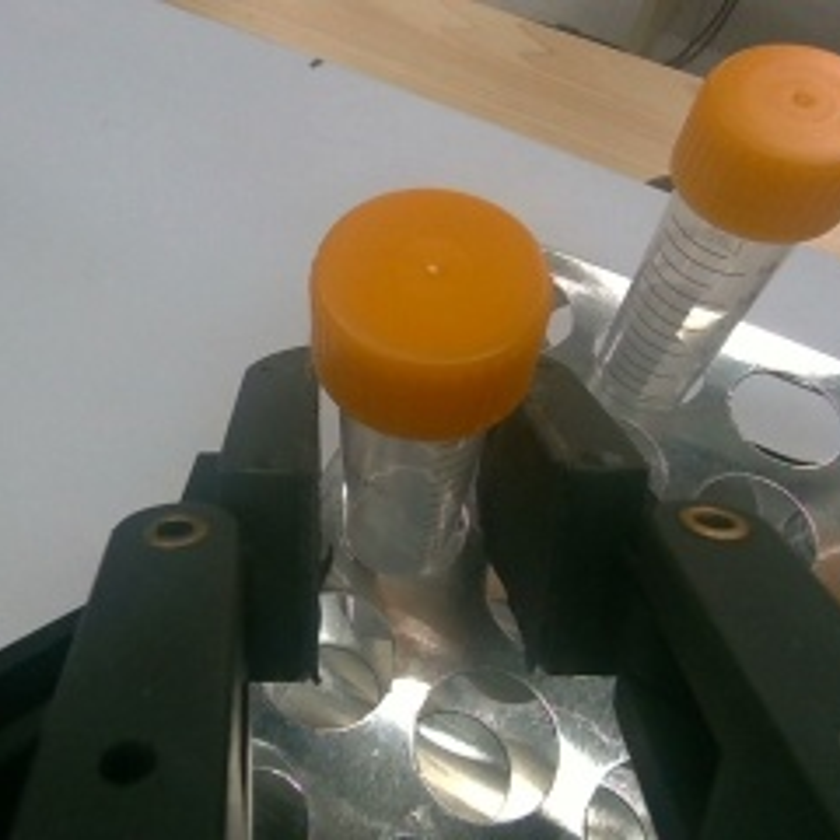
The true width of the orange cap at pixel column 432, row 285 is 0.7 in.
The depth of the orange cap at pixel column 432, row 285 is 2.1 in.
Seen from the camera, the orange-capped tube at pixel column 792, row 120 lies at a depth of 3.2 in.
